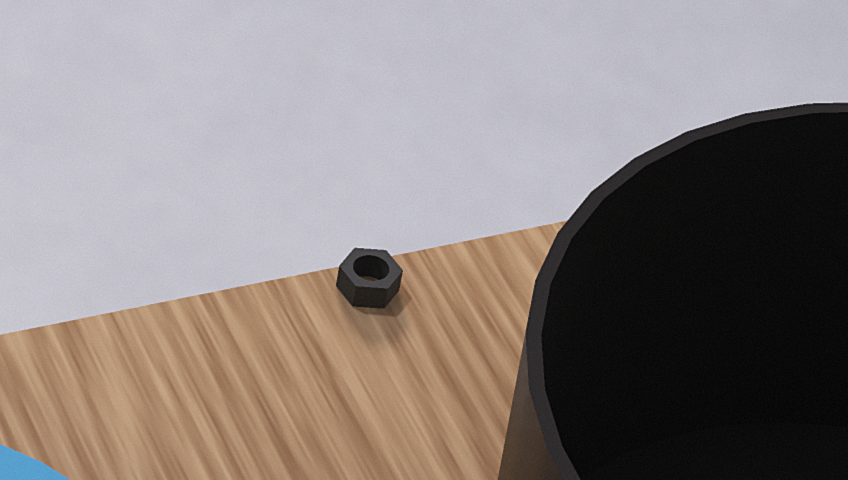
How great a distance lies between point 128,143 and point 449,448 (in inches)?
39.70

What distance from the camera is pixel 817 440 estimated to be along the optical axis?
0.73 m

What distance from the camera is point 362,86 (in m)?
1.77

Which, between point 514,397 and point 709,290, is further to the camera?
point 709,290

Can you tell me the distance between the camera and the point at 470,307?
75.2 centimetres

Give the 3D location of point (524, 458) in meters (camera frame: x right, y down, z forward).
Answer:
(0.019, 0.041, 0.607)

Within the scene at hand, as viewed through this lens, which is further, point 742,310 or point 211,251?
point 211,251

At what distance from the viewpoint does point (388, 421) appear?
722 mm

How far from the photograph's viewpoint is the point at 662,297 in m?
0.69

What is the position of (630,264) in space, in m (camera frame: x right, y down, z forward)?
(0.043, 0.005, 0.671)

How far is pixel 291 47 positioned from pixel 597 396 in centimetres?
110.5

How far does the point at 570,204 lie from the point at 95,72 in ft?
0.87

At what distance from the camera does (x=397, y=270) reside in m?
0.75

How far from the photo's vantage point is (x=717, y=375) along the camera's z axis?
0.72 metres

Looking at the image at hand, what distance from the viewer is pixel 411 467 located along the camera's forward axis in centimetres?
71.3

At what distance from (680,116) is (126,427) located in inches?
43.47

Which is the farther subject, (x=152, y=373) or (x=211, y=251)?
(x=211, y=251)

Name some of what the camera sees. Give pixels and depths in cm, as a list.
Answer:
- nut (373, 268): 75.3 cm
